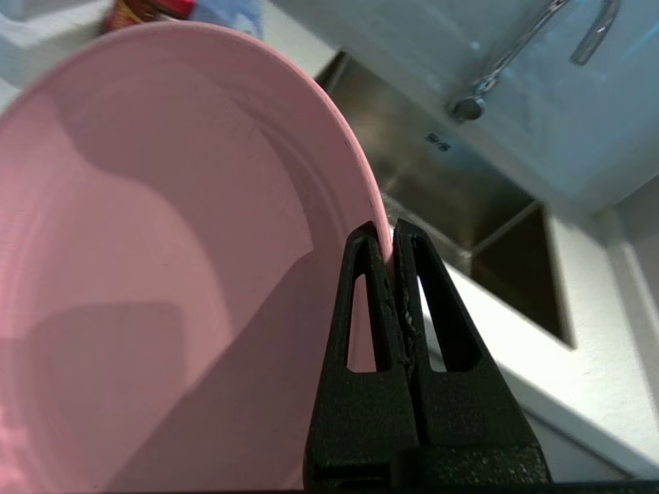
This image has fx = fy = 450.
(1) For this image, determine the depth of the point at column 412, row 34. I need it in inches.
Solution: 29.9 inches
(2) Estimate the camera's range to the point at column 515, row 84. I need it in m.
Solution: 0.763 metres
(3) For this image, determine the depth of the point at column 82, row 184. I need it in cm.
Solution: 20.2 centimetres
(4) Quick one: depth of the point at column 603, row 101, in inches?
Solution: 29.2 inches
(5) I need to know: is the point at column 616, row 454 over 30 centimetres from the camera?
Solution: yes
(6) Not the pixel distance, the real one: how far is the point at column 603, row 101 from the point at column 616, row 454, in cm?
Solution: 56.6 centimetres
